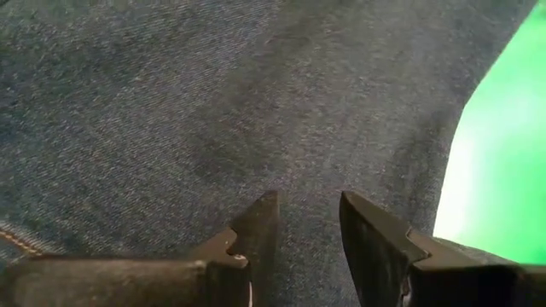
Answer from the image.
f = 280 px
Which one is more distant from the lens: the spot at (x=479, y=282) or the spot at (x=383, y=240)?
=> the spot at (x=383, y=240)
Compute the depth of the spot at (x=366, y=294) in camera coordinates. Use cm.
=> 7.9 cm
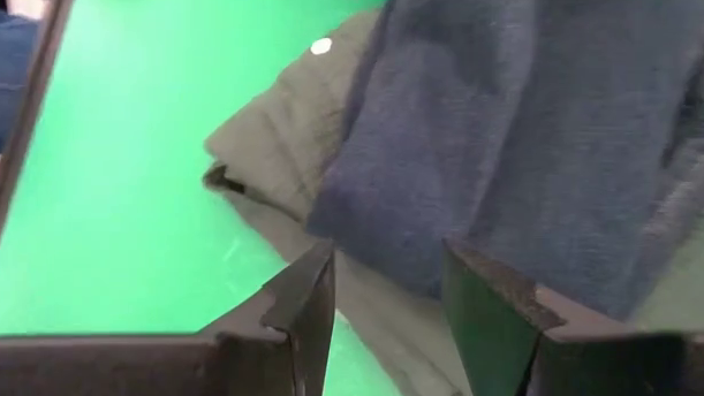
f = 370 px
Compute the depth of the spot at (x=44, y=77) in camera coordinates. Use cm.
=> 28.2 cm
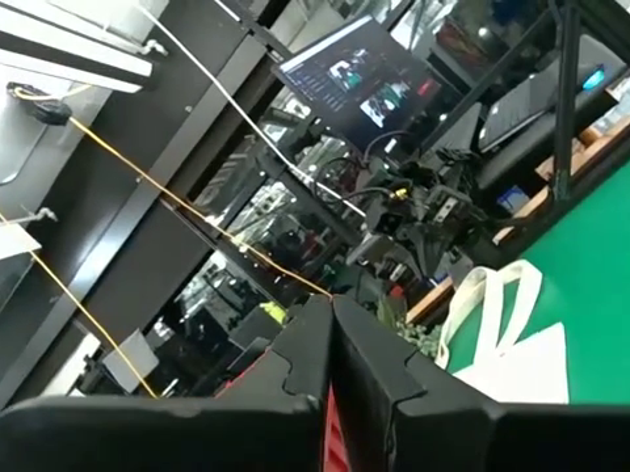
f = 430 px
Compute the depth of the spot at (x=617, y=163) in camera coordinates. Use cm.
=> 66.8 cm
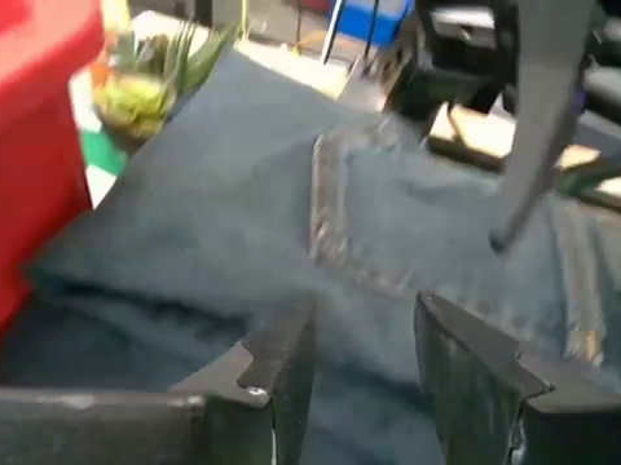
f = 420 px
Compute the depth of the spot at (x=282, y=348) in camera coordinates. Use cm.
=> 7.2 cm
